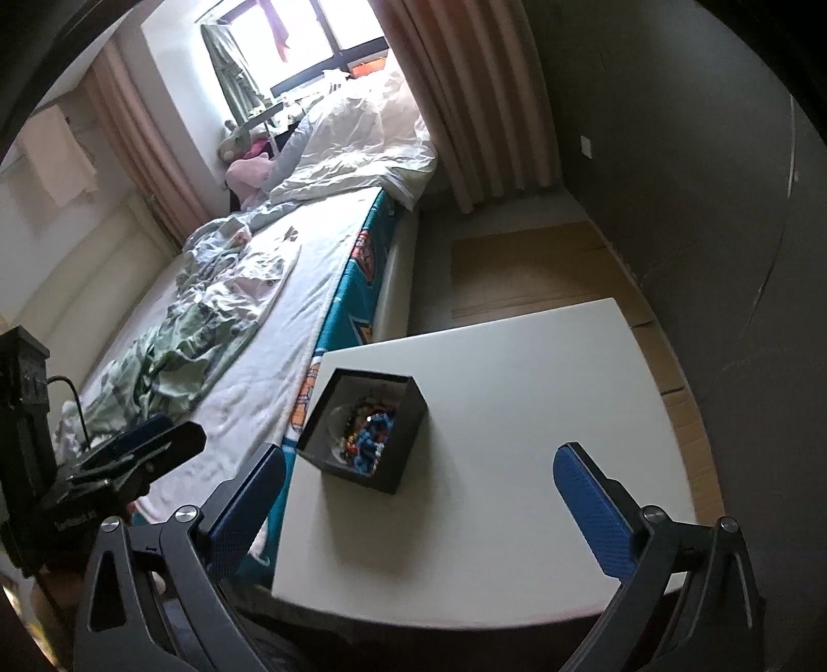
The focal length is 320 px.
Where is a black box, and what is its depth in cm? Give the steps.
Position in the image: (349, 386)
Edge pixels: (315, 405), (414, 441)
Span in pixels = √((414 − 315)² + (441 − 405)²) = 105 px
True span ≈ 11.9 cm
Depth = focal length × true span / span in pixels = 320 × 11.9 / 105 = 36.3 cm
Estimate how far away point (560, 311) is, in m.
0.390
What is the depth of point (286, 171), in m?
1.395
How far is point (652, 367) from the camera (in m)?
0.717
